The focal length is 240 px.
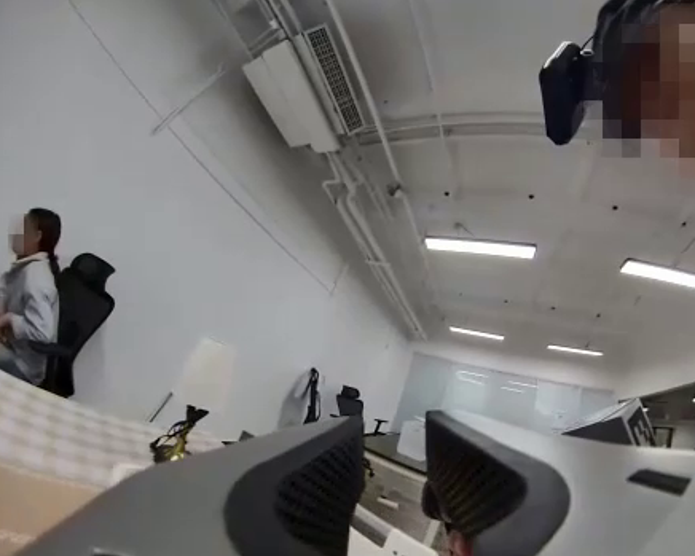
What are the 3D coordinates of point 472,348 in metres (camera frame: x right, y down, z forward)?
(3.107, 1.768, 5.336)

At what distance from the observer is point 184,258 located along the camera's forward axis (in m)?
1.670

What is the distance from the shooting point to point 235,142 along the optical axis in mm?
1856

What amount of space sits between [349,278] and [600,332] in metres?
5.646

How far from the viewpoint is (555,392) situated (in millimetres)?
3805

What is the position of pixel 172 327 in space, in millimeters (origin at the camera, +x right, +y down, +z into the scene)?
(-1301, 341, 1619)

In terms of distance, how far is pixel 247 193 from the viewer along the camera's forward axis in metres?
2.057

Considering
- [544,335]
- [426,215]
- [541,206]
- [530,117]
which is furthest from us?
[544,335]

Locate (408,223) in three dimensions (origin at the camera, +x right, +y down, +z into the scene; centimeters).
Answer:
(89.9, -82.3, 347.2)

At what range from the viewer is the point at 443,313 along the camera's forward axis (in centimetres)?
581.4

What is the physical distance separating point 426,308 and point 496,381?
2503mm

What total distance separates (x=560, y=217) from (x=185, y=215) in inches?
146.84

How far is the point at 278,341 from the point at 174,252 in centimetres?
133.7

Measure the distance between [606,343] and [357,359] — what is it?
5.970m

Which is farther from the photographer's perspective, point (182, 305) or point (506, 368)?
point (506, 368)

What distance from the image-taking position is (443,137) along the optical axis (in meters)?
1.879

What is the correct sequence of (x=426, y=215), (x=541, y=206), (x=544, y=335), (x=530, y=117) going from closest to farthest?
1. (x=530, y=117)
2. (x=541, y=206)
3. (x=426, y=215)
4. (x=544, y=335)

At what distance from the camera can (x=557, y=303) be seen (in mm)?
3517

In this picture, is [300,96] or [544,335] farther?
[544,335]

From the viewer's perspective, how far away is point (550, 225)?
91.83 inches

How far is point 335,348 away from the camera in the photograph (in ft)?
11.055

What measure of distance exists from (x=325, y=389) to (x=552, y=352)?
529.0 centimetres

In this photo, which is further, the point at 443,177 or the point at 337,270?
the point at 337,270
